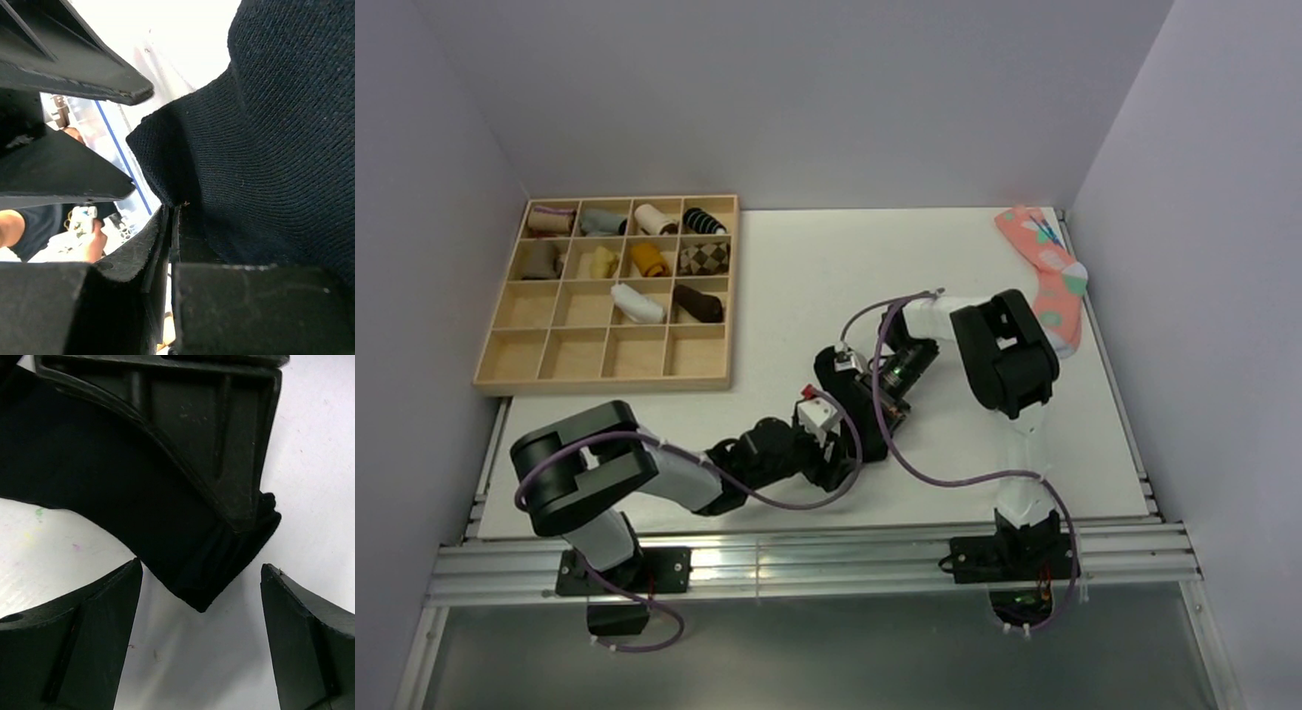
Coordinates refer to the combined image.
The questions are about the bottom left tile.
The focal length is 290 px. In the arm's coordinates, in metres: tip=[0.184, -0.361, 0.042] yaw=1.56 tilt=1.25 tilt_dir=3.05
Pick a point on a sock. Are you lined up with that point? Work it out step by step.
Sock: pixel (125, 480)
Spot straight below the gripper: (191, 579)
Error right in the picture ≈ -0.045 m
Error up in the picture ≈ 0.059 m
Picture right, in the arm's axes = (cos(yaw), sin(yaw)) = (cos(1.56), sin(1.56)) = (0.011, 1.000)
Picture up, in the arm's axes = (-sin(yaw), cos(yaw)) = (-1.000, 0.011)
Move = error right · picture right + error up · picture up = -0.045 · (0.011, 1.000) + 0.059 · (-1.000, 0.011) = (-0.059, -0.044) m
Goal = tip + move = (0.184, -0.361) + (-0.059, -0.044) = (0.125, -0.405) m
Length of the move = √((-0.059)² + (-0.044)²) = 0.074 m
Lined up (within 0.02 m)? 0.074 ≥ 0.02, so no
